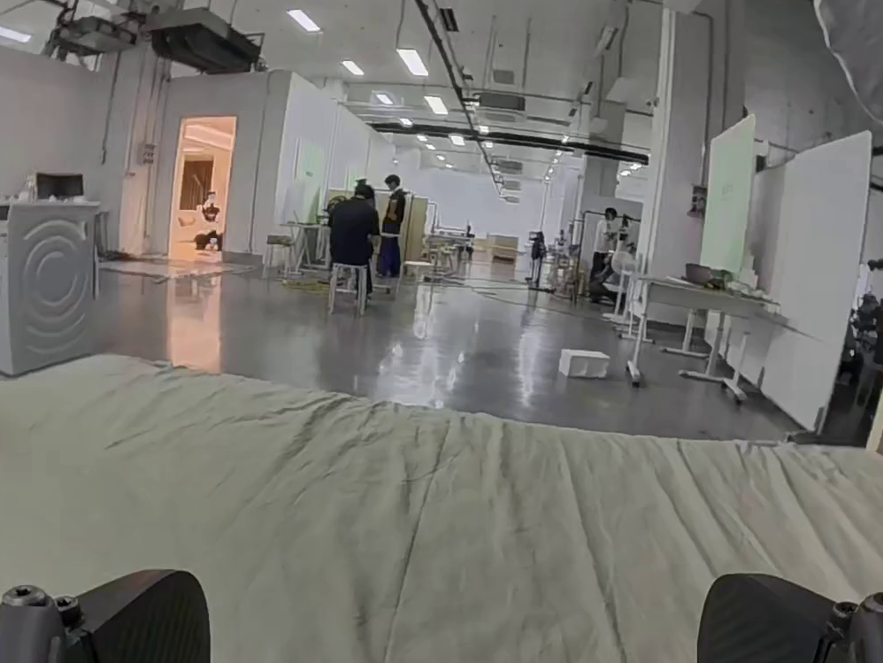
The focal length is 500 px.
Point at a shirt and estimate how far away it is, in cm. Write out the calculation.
Pixel: (353, 221)
Edges: (354, 196), (354, 265)
Size in pixels = 265 - 196 = 69 px
Physical size ≈ 60.2 cm
Depth = focal length * physical size / size in pixels = 500 * 60.2 / 69 = 436.2 cm
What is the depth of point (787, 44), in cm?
524.5
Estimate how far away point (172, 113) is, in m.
6.414
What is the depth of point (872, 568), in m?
0.507
